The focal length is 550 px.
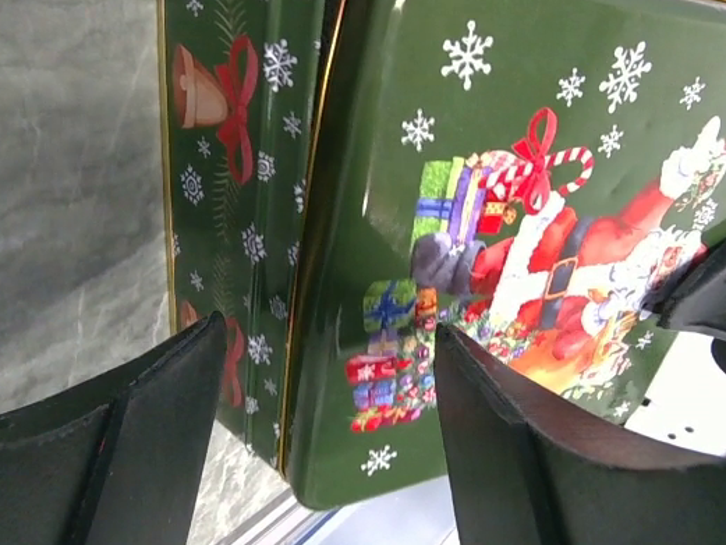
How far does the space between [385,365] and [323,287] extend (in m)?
0.034

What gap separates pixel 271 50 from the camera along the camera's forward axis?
117 mm

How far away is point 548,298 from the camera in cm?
17.4

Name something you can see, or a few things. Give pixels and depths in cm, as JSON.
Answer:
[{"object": "tin", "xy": [220, 138], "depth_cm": 13.7}, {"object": "lid", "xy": [520, 195], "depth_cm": 14.6}]

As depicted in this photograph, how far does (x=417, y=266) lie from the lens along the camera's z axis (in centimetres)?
13.9

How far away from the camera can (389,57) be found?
0.352 feet

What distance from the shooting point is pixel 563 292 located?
177mm

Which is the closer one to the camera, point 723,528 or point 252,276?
point 723,528

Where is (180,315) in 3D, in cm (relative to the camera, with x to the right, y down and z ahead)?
(-6.2, 1.5, 18.4)

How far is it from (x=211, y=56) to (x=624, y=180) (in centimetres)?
12.2

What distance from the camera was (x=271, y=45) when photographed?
11.7 cm

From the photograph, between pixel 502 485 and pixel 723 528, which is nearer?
pixel 723 528

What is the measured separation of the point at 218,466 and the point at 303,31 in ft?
0.707

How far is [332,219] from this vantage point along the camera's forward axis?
0.405 feet

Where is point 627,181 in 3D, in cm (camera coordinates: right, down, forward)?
(8.0, -2.7, 16.5)

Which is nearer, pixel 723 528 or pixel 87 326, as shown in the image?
pixel 723 528

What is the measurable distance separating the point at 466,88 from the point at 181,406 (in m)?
0.091

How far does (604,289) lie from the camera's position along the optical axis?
0.187 meters
